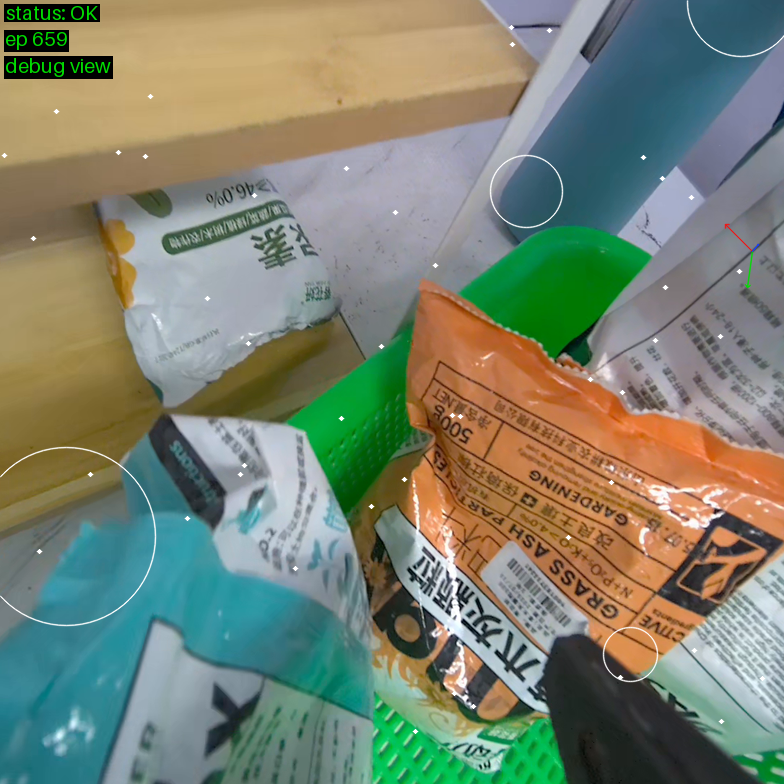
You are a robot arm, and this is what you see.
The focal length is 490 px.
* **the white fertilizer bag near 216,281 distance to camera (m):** 0.260
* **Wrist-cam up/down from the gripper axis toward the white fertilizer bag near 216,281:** up
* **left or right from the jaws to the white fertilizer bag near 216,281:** left
